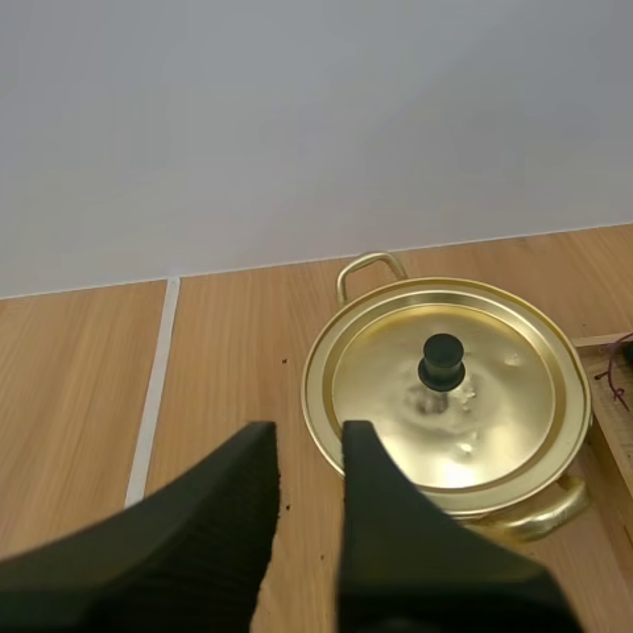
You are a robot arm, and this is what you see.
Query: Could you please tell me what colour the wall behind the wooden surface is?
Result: The wall is a pale grey.
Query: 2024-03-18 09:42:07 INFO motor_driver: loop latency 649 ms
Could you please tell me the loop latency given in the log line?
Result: 649 ms
Query: In this image, is the knob @ x=442, y=360 narrower than 4 cm?
Result: Yes.
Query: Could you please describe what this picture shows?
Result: A gold-coloured lidded pot with two handles sits on a wooden surface against a plain wall, with dark gripper fingers in the foreground and part of a wooden tray or box at the right edge.
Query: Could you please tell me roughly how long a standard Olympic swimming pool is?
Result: 50 metres
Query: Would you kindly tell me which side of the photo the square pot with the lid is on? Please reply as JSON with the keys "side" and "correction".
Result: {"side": "right", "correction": "The pot is round, not square."}
Query: How far is the knob @ x=442, y=360 from me, looking through this camera? (Unit: centimetres)
Result: It's 28.9 cm away.
